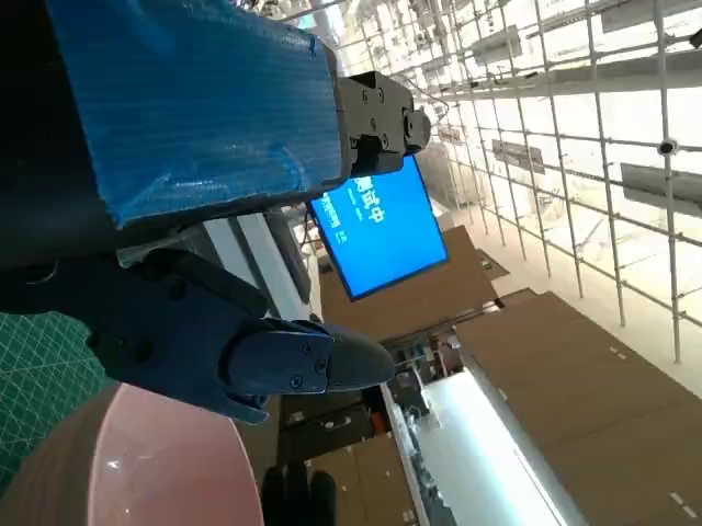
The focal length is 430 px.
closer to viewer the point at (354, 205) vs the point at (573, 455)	point at (354, 205)
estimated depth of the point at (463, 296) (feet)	11
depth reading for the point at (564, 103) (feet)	11
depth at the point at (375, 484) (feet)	8
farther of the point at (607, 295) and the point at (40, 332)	point at (607, 295)
